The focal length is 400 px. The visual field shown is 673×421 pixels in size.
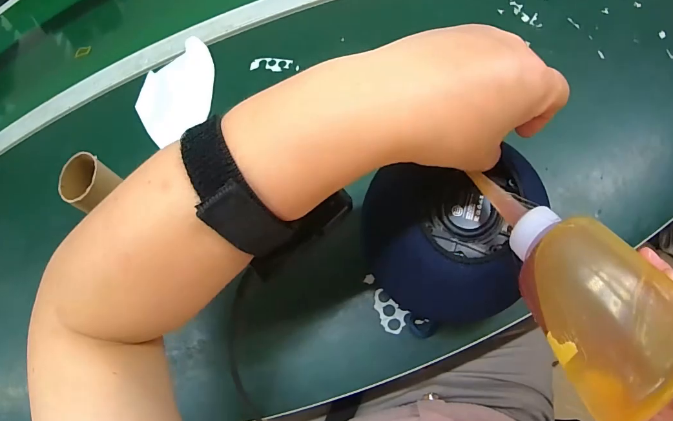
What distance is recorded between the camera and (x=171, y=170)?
15.6 centimetres

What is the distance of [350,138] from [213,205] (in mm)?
58

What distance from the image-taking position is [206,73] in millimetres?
398

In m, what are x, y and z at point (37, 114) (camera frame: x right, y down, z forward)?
(-0.416, -0.122, 0.424)

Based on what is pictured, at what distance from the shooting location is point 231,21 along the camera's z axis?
16.91 inches

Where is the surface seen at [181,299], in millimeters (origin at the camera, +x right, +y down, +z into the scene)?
(-71, 42, 170)

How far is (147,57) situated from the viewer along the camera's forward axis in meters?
0.425

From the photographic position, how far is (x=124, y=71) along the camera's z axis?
1.357 feet

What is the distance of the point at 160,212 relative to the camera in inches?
5.98

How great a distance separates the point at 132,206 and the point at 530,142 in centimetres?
33.6

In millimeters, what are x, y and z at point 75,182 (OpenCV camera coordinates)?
(-219, -19, 281)

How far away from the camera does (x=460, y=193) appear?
240mm

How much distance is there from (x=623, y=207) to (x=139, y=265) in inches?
15.37

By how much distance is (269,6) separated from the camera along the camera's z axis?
1.417ft

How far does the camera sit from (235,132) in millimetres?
156
